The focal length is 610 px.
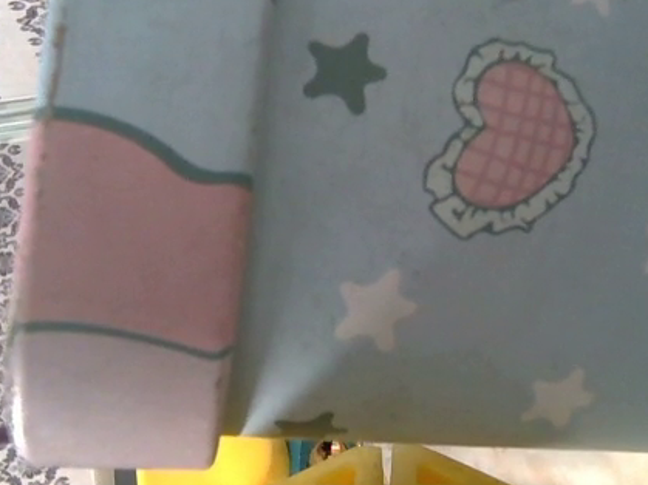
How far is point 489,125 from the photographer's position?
0.056 m

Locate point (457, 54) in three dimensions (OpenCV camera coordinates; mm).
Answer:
(12, -17, 56)

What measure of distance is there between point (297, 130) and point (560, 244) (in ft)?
0.089

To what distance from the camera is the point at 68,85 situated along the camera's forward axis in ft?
0.178

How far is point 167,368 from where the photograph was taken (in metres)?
0.056

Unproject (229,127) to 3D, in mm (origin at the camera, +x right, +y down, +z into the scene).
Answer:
(-8, -10, 55)

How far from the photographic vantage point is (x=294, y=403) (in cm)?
6.0

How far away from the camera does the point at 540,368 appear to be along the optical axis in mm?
58

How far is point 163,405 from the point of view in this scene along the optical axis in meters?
0.058

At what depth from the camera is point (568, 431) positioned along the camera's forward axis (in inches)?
2.36

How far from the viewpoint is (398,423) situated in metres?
0.062

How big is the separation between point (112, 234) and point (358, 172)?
22 mm

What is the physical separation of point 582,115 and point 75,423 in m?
0.056

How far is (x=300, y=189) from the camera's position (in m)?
0.056

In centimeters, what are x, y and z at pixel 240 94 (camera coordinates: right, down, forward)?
(-0.7, -1.3, 5.5)

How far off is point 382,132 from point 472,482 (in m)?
0.047

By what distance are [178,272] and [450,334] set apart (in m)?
0.026
